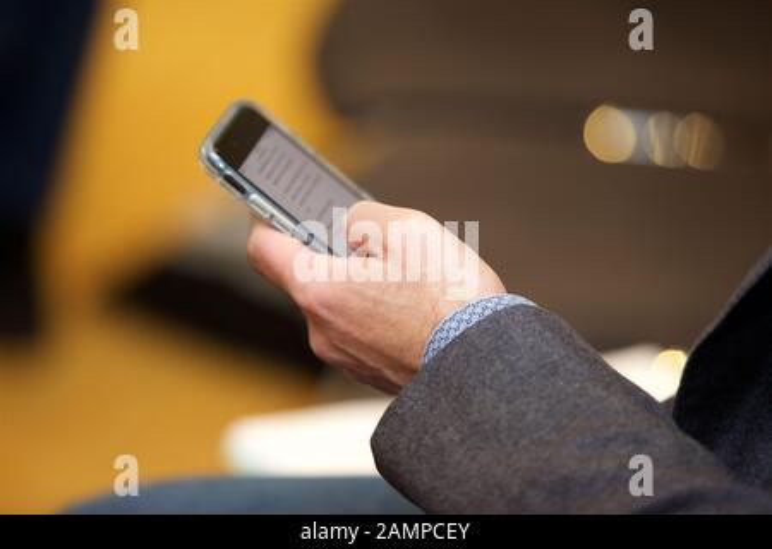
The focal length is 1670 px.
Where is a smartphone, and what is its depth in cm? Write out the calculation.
Location: (278, 175)
Edge pixels: (217, 124), (347, 251)
Size in the image = sqrt((347 - 217)**2 + (251 - 124)**2) = 182 px
Physical size ~ 8.8 cm
Distance from the camera = focal length * physical size / size in the image = 1670 * 8.8 / 182 = 80.7 cm
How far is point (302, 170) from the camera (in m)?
0.821
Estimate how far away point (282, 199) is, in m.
0.791
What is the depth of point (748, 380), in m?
0.662
